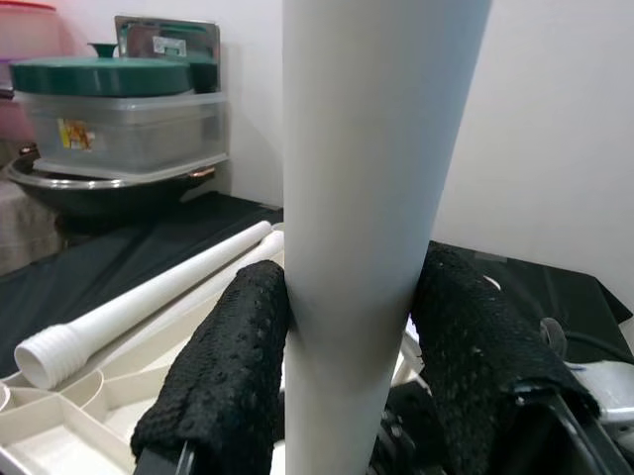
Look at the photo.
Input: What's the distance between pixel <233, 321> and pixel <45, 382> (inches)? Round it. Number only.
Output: 11
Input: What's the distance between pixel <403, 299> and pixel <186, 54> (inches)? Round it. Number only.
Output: 30
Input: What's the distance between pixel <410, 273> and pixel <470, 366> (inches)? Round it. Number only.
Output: 1
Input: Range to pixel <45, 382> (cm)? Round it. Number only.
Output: 26
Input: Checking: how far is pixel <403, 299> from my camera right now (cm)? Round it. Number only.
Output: 9
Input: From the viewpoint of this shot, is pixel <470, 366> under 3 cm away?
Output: no
